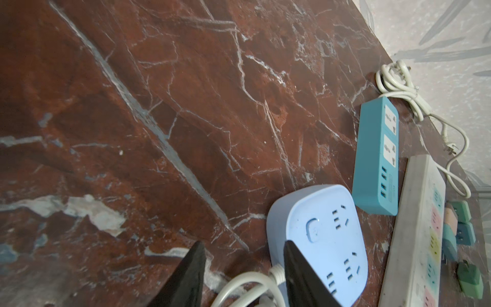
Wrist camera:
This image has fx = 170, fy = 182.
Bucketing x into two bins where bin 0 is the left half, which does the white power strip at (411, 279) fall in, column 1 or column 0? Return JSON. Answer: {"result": "column 1"}
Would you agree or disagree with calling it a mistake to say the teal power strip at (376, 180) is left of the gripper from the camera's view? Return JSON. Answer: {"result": "agree"}
